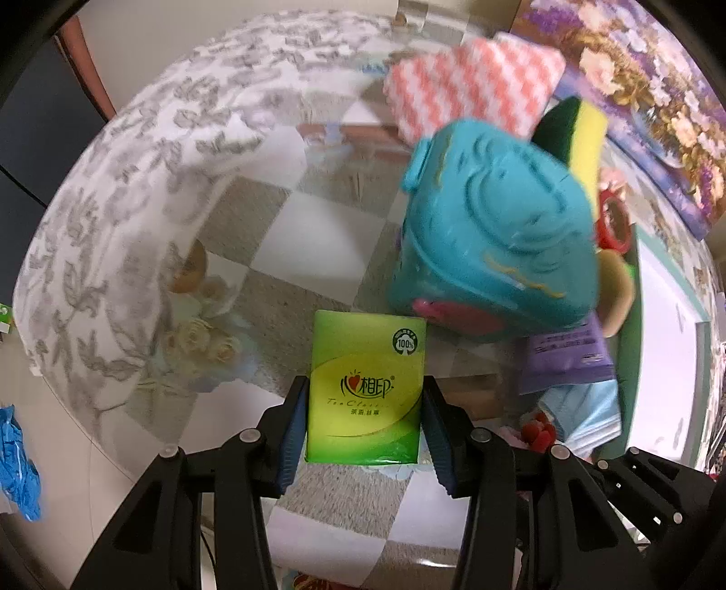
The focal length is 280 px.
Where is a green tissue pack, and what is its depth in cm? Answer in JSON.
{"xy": [366, 380], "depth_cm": 10.4}
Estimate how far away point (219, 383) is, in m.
0.131
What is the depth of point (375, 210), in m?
0.159
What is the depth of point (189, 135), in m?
0.166
